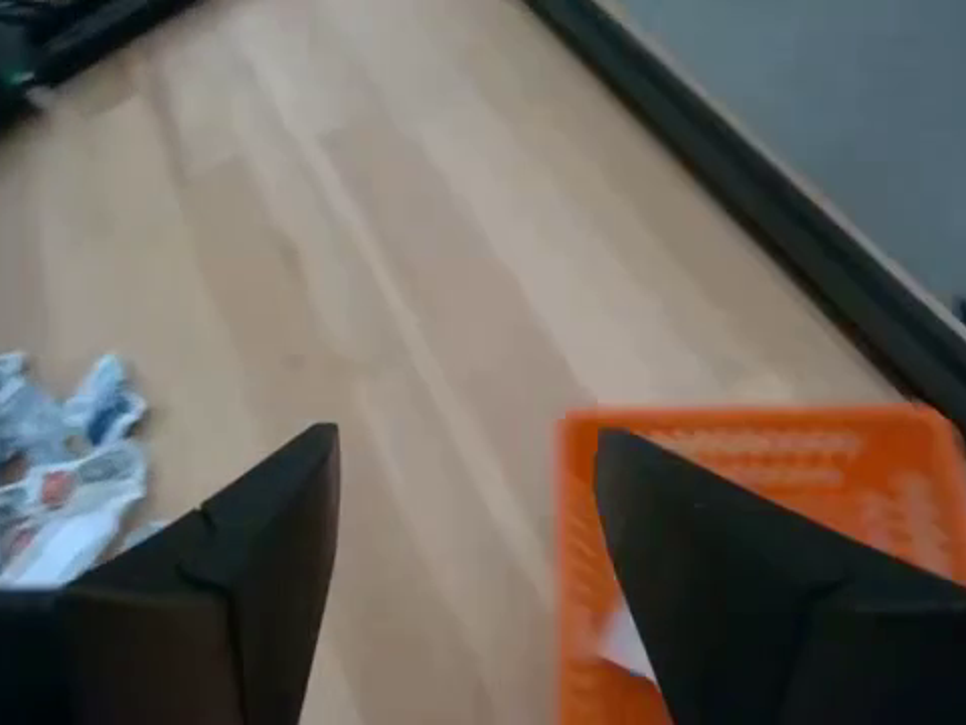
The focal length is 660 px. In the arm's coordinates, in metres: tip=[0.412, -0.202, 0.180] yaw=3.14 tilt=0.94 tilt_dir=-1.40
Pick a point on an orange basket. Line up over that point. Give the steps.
Orange basket: at (862, 466)
Where the gripper would land: (532, 641)
Error right in the picture ≈ 0.114 m
Error up in the picture ≈ 0.043 m
Picture right, in the arm's axes = (cos(yaw), sin(yaw)) = (cos(3.14), sin(3.14)) = (-1.000, 0.002)
Picture up, in the arm's axes = (-sin(yaw), cos(yaw)) = (-0.002, -1.000)
Move = error right × picture right + error up × picture up = 0.114 × (-1.000, 0.002) + 0.043 × (-0.002, -1.000) = (-0.114, -0.043) m
Goal = tip + move = (0.412, -0.202) + (-0.114, -0.043) = (0.298, -0.245) m
Distance to move = √((-0.114)² + (-0.043)²) = 0.122 m
Lined up already (within 0.02 m)? 0.122 ≥ 0.02, so no
